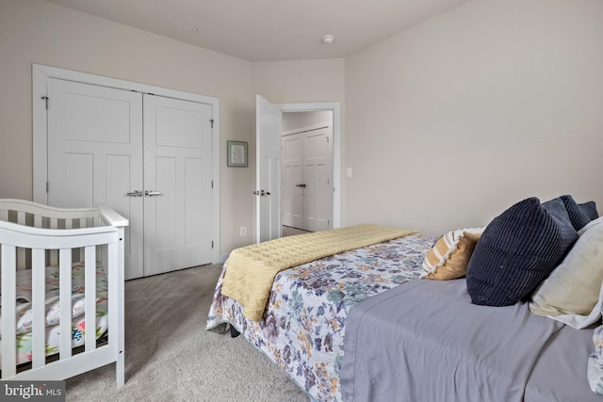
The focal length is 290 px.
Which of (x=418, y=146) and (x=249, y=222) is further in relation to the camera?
(x=249, y=222)

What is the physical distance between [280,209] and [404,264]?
7.68 ft

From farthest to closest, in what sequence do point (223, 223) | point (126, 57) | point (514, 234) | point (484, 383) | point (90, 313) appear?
1. point (223, 223)
2. point (126, 57)
3. point (90, 313)
4. point (514, 234)
5. point (484, 383)

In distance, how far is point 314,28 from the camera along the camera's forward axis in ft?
9.53

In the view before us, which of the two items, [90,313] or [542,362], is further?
[90,313]

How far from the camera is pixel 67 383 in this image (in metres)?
1.49

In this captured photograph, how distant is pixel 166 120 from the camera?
3.13m

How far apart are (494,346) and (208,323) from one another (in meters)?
1.54

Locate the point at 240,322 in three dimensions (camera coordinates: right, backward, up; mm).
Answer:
(-346, -1661, -692)

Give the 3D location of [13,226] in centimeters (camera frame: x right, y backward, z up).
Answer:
(-119, -120, -10)

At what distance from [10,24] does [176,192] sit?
6.09 ft

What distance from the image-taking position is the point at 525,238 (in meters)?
0.97

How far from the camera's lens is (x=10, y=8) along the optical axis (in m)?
2.34

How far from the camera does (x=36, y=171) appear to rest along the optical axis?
8.13 feet

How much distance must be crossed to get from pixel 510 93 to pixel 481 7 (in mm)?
775

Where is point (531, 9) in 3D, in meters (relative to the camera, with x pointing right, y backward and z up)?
(1.68, -2.12, 1.39)

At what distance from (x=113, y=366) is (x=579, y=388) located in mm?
2014

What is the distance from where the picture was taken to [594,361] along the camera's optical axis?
2.28ft

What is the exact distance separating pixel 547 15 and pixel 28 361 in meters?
3.64

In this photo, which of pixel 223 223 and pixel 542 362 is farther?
pixel 223 223

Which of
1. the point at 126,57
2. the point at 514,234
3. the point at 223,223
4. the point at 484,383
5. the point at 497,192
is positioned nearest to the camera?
the point at 484,383

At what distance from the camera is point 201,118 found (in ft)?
11.1

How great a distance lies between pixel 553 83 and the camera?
2.04m
